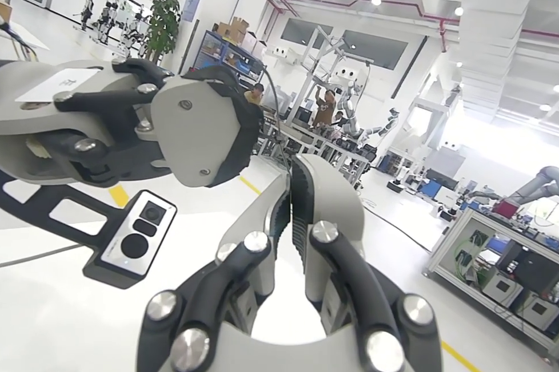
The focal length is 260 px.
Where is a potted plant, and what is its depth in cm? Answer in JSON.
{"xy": [164, 20], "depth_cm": 485.4}
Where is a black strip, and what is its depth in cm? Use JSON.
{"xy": [423, 40], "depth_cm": 634.5}
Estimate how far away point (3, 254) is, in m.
0.361
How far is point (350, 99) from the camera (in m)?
4.121
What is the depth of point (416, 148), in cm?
657.6
